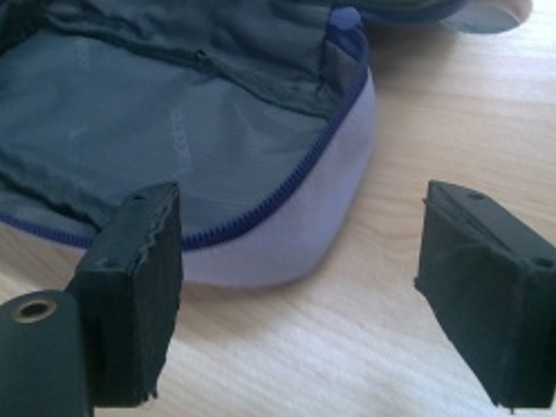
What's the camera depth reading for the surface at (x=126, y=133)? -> That's 22 centimeters.
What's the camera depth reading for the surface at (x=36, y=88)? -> That's 24 centimeters.
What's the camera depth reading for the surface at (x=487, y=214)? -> That's 9 centimeters.
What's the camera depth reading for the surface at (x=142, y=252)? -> That's 8 centimeters.
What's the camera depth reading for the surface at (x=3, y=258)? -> That's 20 centimeters.
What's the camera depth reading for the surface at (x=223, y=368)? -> That's 16 centimeters.
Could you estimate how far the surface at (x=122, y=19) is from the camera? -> The camera is 25 centimeters from the surface at (x=122, y=19).
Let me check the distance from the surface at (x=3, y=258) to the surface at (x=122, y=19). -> Around 14 centimeters.
